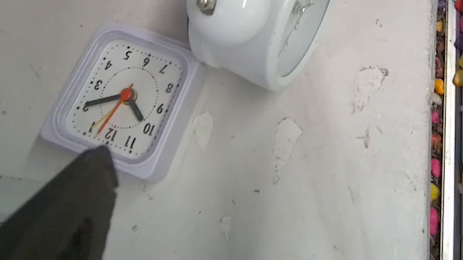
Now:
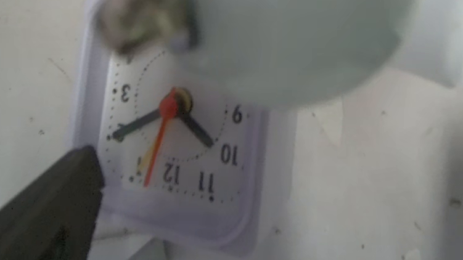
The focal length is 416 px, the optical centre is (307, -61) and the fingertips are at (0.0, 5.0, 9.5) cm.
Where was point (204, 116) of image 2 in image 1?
[142, 104]
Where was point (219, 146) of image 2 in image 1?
[144, 123]
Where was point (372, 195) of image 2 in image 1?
[213, 182]
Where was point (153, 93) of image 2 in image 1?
[117, 86]
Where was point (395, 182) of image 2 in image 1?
[228, 175]
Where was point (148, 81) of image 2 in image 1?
[115, 80]
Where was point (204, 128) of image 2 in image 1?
[140, 110]
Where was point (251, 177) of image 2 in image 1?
[158, 142]
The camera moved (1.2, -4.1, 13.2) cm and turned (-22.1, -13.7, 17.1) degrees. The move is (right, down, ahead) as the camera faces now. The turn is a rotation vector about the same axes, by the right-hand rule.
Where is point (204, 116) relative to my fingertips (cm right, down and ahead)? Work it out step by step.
In image 1: (142, 104)
Lens distortion: small
Corrected for the turn = (142, 104) rotated by (22.1, 13.7, -17.1) degrees = (283, -45)
Parallax in y = -45 - 116 = -161 px
Pixels from centre = -45 - (-61) = 16 px
Depth = (focal length * move down - pixels from centre * move ahead) / parallax = (416 * (-4.1) - 16 * 13.2) / (-161) = (-1705.6 - 211.2) / (-161) = -1916.8 / (-161) = 11.9 cm
Right of the camera: about -3.0 cm
Down from the camera: about 4.7 cm
Offset = (right, down, depth) - fingertips = (-3.0, 4.7, 11.9) - (0.0, 5.0, 9.5) = (-3.0, -0.3, 2.4) cm
Would the fingertips close on that exact spot? no
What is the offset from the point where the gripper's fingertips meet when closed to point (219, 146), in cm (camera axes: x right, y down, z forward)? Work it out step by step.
In image 1: (144, 123)
Lens distortion: small
Corrected for the turn = (144, 123) rotated by (22.1, 13.7, -17.1) degrees = (290, -31)
Parallax in y = -31 - 146 = -177 px
Pixels from centre = -31 - (-61) = 30 px
Depth = (focal length * move down - pixels from centre * move ahead) / parallax = (416 * (-4.1) - 30 * 13.2) / (-177) = (-1705.6 - 396) / (-177) = -2101.6 / (-177) = 11.9 cm
Right of the camera: about -2.5 cm
Down from the camera: about 5.5 cm
Offset = (right, down, depth) - fingertips = (-2.5, 5.5, 11.9) - (0.0, 5.0, 9.5) = (-2.5, 0.5, 2.4) cm
Would the fingertips close on that exact spot? no
